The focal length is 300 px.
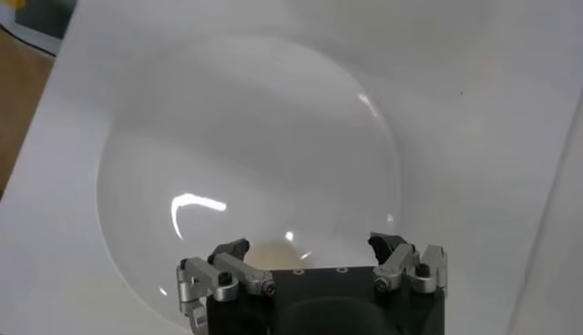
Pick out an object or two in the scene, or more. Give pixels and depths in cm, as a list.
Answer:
- plate (246, 137): 32.8 cm
- bun (273, 252): 33.0 cm

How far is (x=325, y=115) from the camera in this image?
0.334 metres

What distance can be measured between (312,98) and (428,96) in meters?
0.146

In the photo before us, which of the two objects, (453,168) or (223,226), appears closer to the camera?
(223,226)

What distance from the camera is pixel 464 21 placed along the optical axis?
36.8 cm

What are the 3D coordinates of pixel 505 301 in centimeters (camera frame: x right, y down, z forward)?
(26.4, 16.1, 37.2)

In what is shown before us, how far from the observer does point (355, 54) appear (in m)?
0.351

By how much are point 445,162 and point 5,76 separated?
131.8cm

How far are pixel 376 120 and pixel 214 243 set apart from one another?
224mm

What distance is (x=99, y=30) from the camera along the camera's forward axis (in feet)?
1.019

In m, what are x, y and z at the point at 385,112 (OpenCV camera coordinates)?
(0.108, -0.072, 0.355)

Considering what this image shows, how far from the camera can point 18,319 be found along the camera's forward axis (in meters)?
0.304

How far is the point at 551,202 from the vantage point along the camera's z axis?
379 millimetres

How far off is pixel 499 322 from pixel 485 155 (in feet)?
0.689

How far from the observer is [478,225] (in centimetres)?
36.8

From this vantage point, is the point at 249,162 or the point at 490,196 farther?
the point at 490,196

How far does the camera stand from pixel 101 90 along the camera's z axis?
1.021 feet
